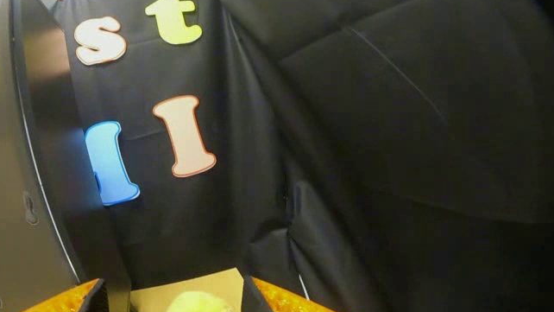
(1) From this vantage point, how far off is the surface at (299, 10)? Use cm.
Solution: Somewhere near 56.3 cm.
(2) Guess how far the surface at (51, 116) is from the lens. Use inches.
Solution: 12.9 in.
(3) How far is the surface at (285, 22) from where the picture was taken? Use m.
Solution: Estimated at 0.640 m.
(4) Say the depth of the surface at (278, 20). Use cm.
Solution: Maybe 66.5 cm.
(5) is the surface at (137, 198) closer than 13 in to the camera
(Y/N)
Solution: N.
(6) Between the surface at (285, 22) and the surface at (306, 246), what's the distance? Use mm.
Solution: ~801 mm
